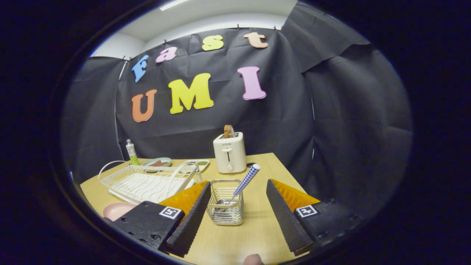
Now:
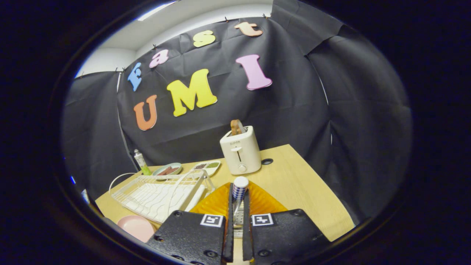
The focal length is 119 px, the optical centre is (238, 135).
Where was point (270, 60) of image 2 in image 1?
[269, 74]
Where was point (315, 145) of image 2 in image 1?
[298, 156]
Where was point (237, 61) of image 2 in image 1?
[238, 70]
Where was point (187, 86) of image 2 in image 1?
[188, 87]
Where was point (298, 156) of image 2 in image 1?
[281, 164]
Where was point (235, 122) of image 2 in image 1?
[228, 127]
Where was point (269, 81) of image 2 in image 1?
[264, 93]
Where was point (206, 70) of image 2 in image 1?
[208, 75]
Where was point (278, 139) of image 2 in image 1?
[264, 147]
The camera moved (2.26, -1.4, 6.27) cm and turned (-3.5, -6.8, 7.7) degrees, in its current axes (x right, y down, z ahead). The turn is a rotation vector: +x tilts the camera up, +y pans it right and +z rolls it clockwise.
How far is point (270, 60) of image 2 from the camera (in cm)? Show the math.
Same point in image 1: (269, 74)
Lens distortion: too large to triangulate
Depth ≈ 62.0 cm
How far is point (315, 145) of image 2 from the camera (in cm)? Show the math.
Same point in image 1: (298, 156)
Lens distortion: too large to triangulate
Depth ≈ 71.4 cm
